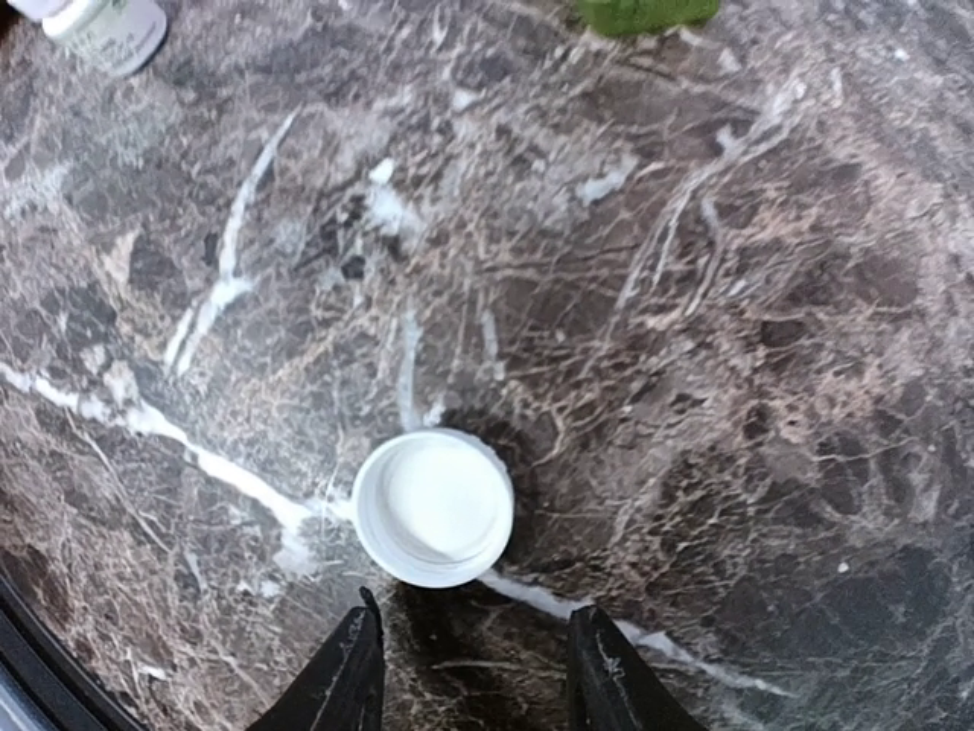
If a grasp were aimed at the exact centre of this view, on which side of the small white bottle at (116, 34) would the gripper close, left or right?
Right

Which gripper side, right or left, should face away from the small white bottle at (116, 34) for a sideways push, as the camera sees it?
Right

